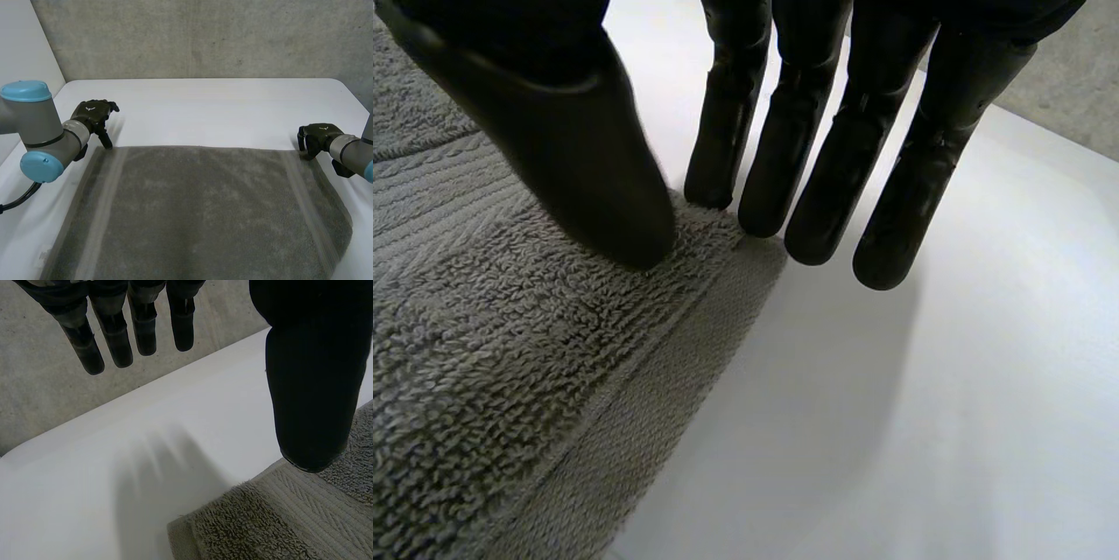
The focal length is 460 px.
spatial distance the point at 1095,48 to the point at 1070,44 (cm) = 2.0
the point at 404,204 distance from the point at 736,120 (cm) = 9.2
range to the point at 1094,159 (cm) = 42.7
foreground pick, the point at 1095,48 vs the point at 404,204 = point at 404,204
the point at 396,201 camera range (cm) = 11.3
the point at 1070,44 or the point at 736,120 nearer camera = point at 736,120
